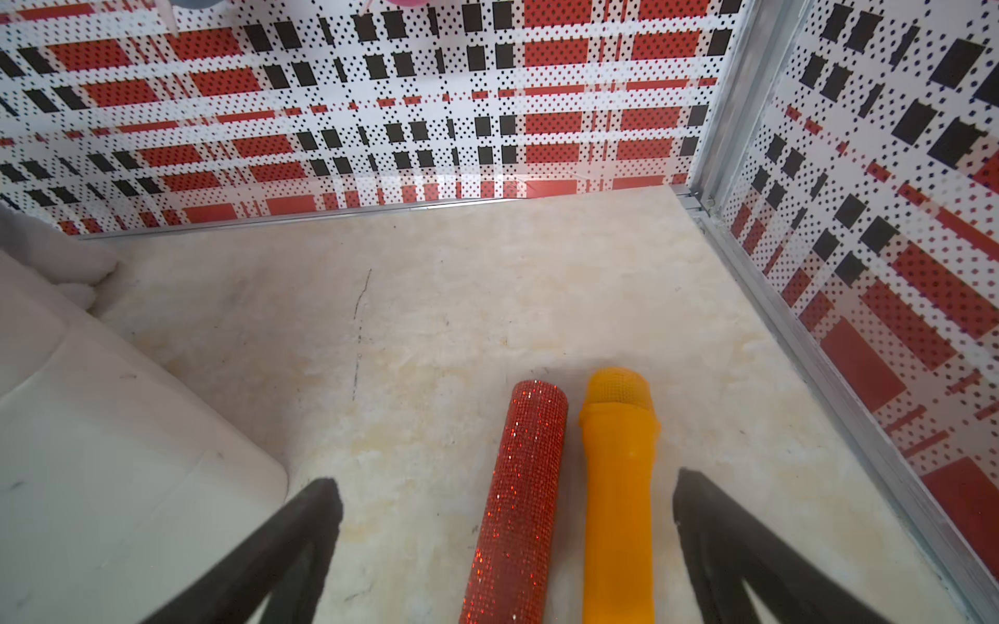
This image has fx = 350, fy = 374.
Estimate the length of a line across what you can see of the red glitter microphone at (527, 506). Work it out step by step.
Real size ≈ 3.8 cm
Edge pixels: (487, 499), (554, 512)
Apparent size = √((554 − 487)² + (512 − 499)²) = 68 px
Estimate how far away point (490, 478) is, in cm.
23.5
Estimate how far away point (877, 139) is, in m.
0.270
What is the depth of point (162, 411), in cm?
15.9
